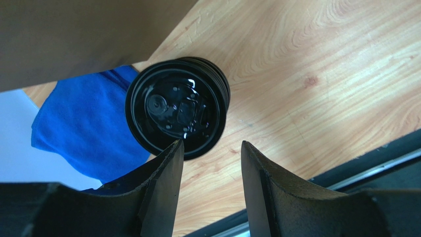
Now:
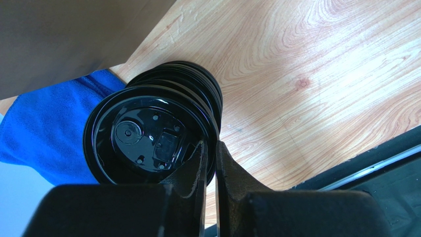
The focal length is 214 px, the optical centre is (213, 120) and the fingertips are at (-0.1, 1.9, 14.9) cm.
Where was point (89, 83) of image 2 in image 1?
[115, 78]
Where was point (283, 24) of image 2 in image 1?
[293, 25]
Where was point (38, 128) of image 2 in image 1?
[69, 118]
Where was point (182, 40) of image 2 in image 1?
[198, 40]
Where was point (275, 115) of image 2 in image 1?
[285, 111]
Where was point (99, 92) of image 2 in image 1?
[123, 86]
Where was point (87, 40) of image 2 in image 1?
[120, 35]
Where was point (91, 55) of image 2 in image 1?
[121, 50]
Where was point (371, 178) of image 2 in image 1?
[380, 176]
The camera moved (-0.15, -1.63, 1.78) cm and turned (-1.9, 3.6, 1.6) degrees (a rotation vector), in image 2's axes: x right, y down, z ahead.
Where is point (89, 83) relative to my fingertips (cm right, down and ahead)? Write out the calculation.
Same point in image 1: (115, 78)
Lens distortion: small
With the camera's turn undone = (115, 78) rotated by (1.9, -3.6, -1.6) degrees = (96, 72)
Shift in y = 72 − 83 = -11 px
Pixels from centre = 72 − 120 = -48 px
Depth = (focal length × move down − pixels from centre × move ahead) / shift = (214 × (-1.63) − (-48) × 1.78) / (-11) = (-348.82 − (-85.44)) / (-11) = -263.38 / (-11) = 23.9 cm
Right of the camera = (x − centre x) × depth / focal length = (89 − 213) × 23.9 / 214 = -13.8 cm
Down from the camera = (y − centre y) × depth / focal length = (83 − 120) × 23.9 / 214 = -4.1 cm
From the fingertips = (right, down, depth) − fingertips = (-13.8, -4.1, 23.9) − (-0.1, 1.9, 14.9) = (-13.7, -6.0, 9.0) cm
Would the fingertips close on that exact spot? no
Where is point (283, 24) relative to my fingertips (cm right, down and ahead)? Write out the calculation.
Same point in image 1: (293, 25)
Lens distortion: small
With the camera's turn undone = (293, 25) rotated by (1.9, -3.6, -1.6) degrees = (276, 16)
Shift in y = 16 − 24 = -8 px, too small to triangulate
Depth by eye ≈ 21.7 cm
Right of the camera = (x − centre x) × depth / focal length = (283 − 213) × 21.7 / 214 = 7.1 cm
Down from the camera = (y − centre y) × depth / focal length = (24 − 120) × 21.7 / 214 = -9.7 cm
From the fingertips = (right, down, depth) − fingertips = (7.1, -9.7, 21.7) − (-0.1, 1.9, 14.9) = (7.2, -11.6, 6.8) cm
Would the fingertips close on that exact spot? no
